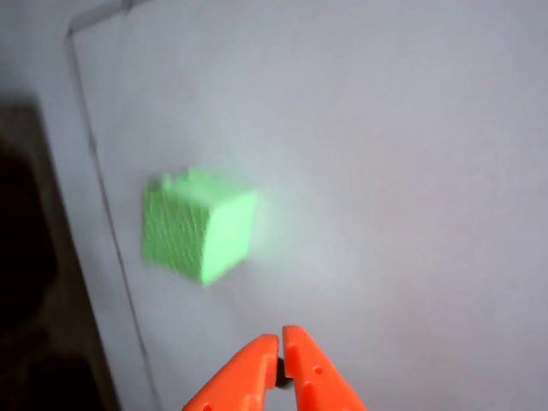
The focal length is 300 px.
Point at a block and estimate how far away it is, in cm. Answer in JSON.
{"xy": [197, 224], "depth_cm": 9.5}
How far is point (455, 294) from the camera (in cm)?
8.8
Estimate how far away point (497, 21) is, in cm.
6.2
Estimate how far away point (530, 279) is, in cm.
7.6
